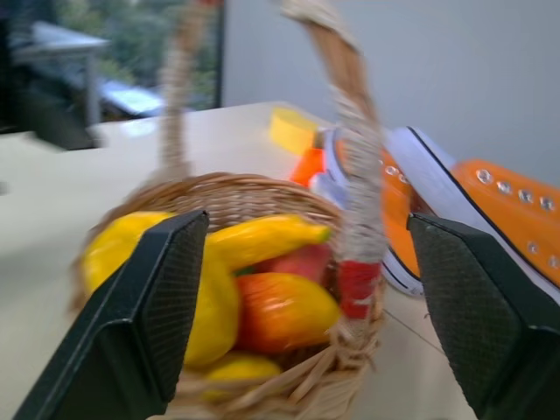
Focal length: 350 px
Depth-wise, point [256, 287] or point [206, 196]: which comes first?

point [256, 287]

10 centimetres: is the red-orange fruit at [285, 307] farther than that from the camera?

yes

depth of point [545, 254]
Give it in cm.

~30.1 centimetres

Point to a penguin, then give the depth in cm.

penguin not found

